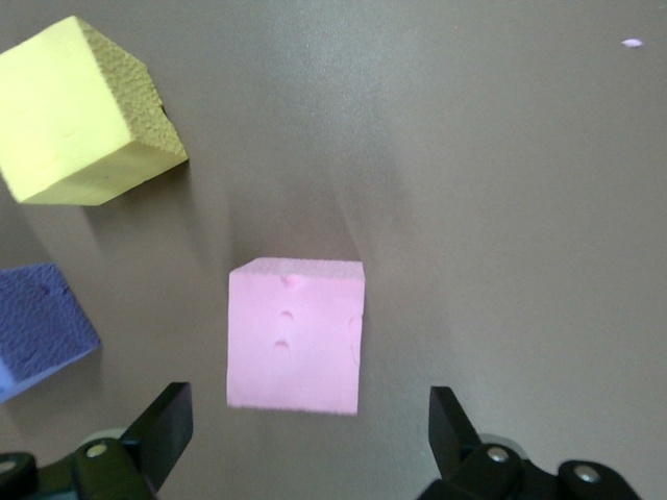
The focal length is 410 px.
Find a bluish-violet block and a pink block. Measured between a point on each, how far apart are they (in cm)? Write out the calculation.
Bluish-violet block: at (47, 332), depth ≈ 21.5 cm
Pink block: at (295, 307), depth ≈ 17.9 cm
Difference across the image ≈ 13.8 cm
Depth difference = 21.5 − 17.9 = 3.6 cm
Distance = √(difference across the image² + depth difference²) = √(13.8² + 3.6²) = 14.3 cm
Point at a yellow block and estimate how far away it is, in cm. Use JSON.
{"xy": [87, 130], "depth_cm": 17.4}
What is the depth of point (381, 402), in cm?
24.2
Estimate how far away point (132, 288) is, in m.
0.241
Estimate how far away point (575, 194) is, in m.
0.223
